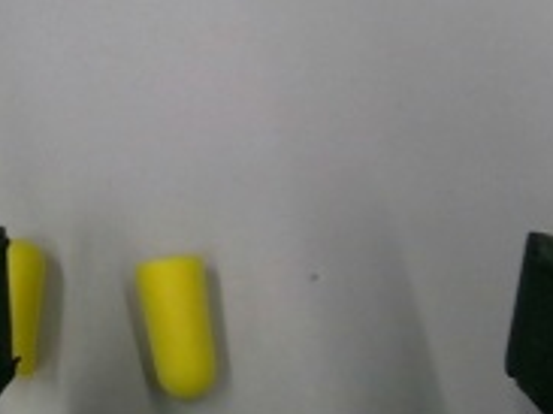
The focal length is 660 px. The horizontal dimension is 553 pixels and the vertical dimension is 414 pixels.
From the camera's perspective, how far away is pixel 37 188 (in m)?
0.125

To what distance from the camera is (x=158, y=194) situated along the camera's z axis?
12.8 cm

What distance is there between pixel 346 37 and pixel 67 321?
8.0 centimetres

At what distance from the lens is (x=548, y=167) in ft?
0.449

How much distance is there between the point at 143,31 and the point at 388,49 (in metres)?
0.051

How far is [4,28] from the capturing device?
0.436 ft

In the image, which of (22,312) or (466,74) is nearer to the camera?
(22,312)

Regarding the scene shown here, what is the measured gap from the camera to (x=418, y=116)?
0.137 m

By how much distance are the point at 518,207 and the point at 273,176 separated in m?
0.048

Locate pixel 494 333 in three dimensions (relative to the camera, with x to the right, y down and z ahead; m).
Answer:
(0.040, 0.024, 0.127)

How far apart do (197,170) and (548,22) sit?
8.0cm

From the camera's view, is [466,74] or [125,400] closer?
[125,400]

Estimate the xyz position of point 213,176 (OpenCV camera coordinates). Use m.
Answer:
(-0.013, -0.006, 0.129)

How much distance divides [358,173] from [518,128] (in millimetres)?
34

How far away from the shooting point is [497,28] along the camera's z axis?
143 mm

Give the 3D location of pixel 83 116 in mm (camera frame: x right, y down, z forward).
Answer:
(-39, -18, 130)

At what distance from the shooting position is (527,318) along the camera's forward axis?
0.094 m

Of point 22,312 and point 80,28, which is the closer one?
point 22,312

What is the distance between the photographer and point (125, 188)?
127 millimetres

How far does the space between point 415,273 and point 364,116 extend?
3.3 cm

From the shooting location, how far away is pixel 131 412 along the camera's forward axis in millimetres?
117
